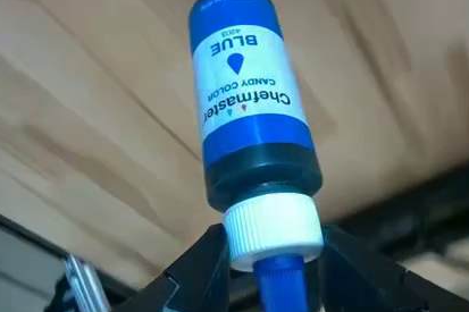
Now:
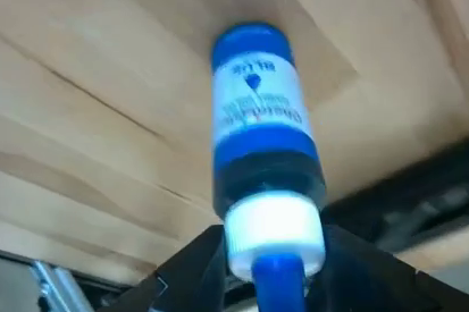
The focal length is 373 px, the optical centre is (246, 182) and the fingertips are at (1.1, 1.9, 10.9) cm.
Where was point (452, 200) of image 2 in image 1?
[402, 230]
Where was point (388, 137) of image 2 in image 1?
[357, 179]
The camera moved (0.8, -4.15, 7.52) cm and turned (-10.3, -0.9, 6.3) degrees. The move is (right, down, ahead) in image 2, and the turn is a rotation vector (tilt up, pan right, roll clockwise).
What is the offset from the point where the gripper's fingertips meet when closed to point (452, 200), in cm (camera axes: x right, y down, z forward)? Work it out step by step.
Same point in image 1: (402, 230)
Lens distortion: small
Corrected for the turn = (402, 230) rotated by (10.3, 0.9, -6.3) degrees = (409, 145)
Disparity in y = 145 - 200 = -55 px
Pixels from centre = 145 - 182 = -37 px
Depth = (focal length * move down - pixels from centre * move ahead) / disparity = (373 * (-4.15) - (-37) * 7.52) / (-55) = (-1547.95 - (-278.24)) / (-55) = -1269.71 / (-55) = 23.1 cm
Right of the camera = (x - centre x) * depth / focal length = (452 - 246) * 23.1 / 373 = 12.8 cm
Down from the camera = (y - centre y) * depth / focal length = (200 - 182) * 23.1 / 373 = 1.1 cm
Offset = (right, down, depth) - fingertips = (12.8, 1.1, 23.1) - (1.1, 1.9, 10.9) = (11.7, -0.8, 12.2) cm
Is that point where the fingertips would close? no
